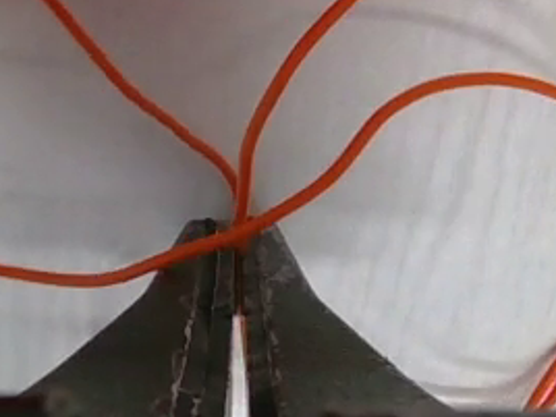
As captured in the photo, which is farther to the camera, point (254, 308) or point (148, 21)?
point (148, 21)

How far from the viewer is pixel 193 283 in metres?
0.11

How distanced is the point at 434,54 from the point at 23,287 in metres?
0.08

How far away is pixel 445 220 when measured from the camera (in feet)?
0.49

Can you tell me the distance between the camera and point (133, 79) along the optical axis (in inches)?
5.46

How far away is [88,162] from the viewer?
0.15 m

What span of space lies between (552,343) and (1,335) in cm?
9.8

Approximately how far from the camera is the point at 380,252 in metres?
0.15

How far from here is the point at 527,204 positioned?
0.15 metres

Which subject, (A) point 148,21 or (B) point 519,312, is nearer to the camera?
(A) point 148,21

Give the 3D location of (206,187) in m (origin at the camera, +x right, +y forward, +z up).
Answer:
(-0.012, 0.147, 0.004)

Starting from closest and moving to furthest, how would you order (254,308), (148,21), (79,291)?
1. (254,308)
2. (148,21)
3. (79,291)

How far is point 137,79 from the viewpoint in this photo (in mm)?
139

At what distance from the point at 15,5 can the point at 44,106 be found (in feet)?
0.06

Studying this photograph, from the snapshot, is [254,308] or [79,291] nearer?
[254,308]

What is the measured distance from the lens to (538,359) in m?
0.16

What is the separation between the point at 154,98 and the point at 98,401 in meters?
0.07

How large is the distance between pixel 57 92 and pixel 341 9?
0.151 feet

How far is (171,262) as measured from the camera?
123 millimetres

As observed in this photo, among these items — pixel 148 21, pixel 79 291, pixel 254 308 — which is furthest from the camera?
pixel 79 291

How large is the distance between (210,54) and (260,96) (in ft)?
0.03

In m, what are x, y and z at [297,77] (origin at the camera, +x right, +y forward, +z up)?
(0.003, 0.138, 0.020)

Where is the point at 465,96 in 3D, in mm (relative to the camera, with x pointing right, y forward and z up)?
(29, 140, 17)
